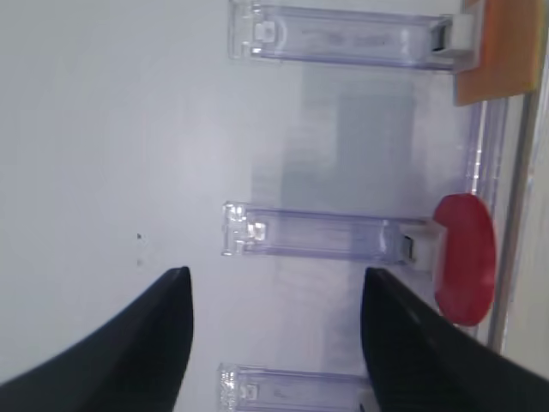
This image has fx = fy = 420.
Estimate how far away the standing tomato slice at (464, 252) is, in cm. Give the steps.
Real span: about 7.7 cm
Edge pixels: (464, 193), (466, 326)
Apparent span = sqrt((466 - 464)^2 + (326 - 193)^2) = 133 px
Distance = focal length * real span / apparent span = 420 * 7.7 / 133 = 24.3 cm
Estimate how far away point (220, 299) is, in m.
0.32
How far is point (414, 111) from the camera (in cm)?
29.4
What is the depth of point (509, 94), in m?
0.22
